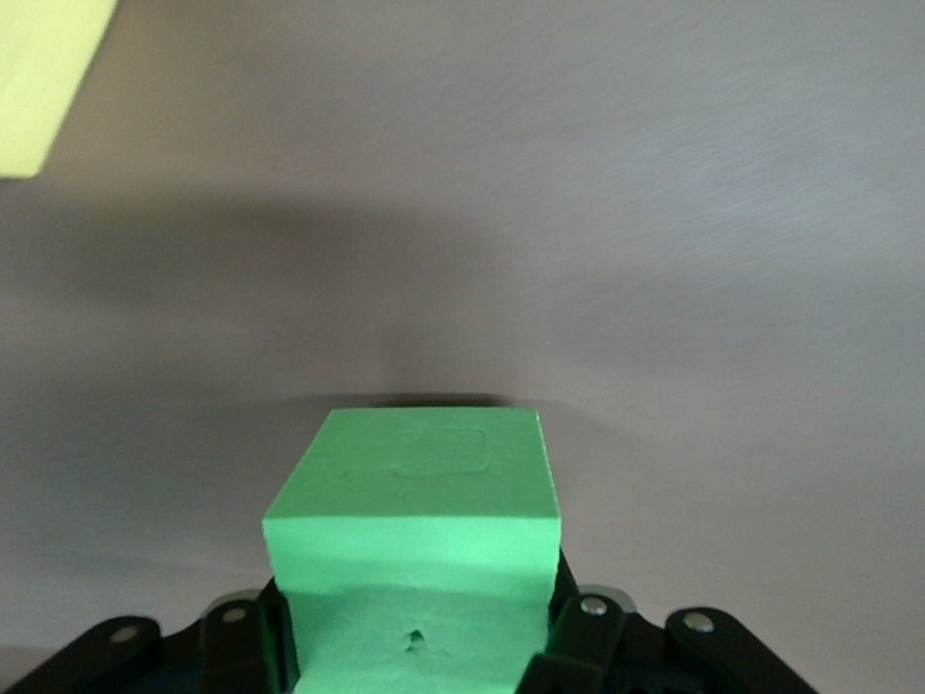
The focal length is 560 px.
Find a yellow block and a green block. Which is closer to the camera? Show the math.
Yellow block: pixel (49, 36), depth ≈ 14.4 cm
Green block: pixel (412, 531), depth ≈ 11.1 cm
Depths: 11.1 < 14.4
Answer: green block
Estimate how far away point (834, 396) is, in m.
0.18
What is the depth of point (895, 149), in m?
0.16
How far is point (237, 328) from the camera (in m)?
0.18
